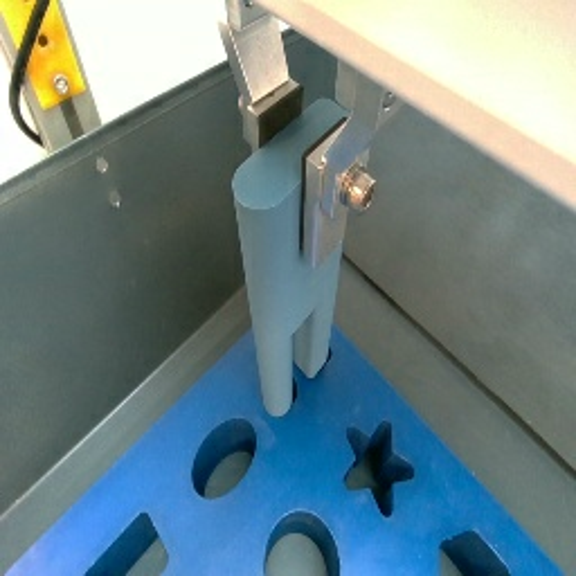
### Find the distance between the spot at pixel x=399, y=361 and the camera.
31.7 cm, roughly.

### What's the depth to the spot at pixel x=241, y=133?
Approximately 29.4 cm.

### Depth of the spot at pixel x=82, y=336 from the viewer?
I'd say 25.2 cm.

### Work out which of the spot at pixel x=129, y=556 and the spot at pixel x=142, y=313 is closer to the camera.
That's the spot at pixel x=129, y=556.

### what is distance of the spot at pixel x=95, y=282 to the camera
Maybe 24.7 cm.

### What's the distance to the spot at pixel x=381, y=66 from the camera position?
Depth: 7.1 cm.

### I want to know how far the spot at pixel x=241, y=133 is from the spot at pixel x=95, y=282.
Roughly 14.4 cm.

